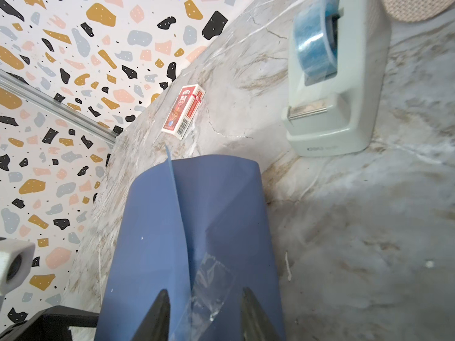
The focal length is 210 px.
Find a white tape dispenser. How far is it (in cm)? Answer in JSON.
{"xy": [340, 33], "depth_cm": 13.8}
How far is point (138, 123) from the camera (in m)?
0.597
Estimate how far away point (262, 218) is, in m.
0.150
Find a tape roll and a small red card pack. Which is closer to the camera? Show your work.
Tape roll: at (314, 26), depth ≈ 13.7 cm
Small red card pack: at (189, 98), depth ≈ 34.4 cm
Comparison: 13.7 < 34.4
Closer: tape roll
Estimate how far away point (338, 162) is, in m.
0.151
